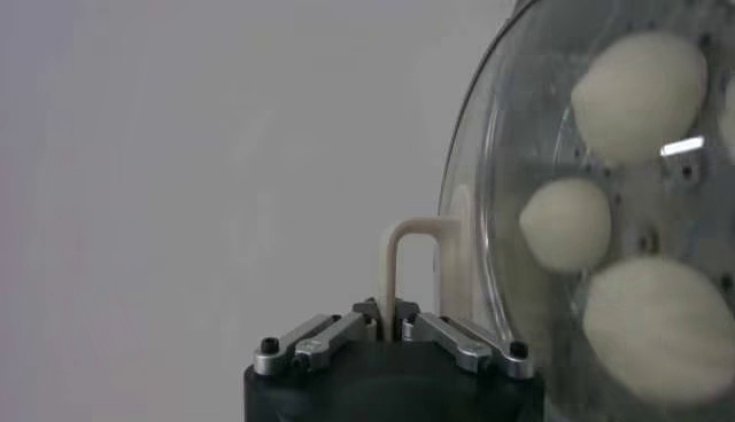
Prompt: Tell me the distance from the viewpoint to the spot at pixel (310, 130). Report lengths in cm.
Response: 51.7

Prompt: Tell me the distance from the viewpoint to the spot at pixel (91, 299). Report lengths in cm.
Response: 47.4

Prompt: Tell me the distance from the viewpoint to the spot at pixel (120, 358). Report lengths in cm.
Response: 46.9

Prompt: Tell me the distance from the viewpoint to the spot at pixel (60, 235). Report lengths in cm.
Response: 48.2

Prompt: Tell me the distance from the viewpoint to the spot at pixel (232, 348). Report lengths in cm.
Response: 47.8

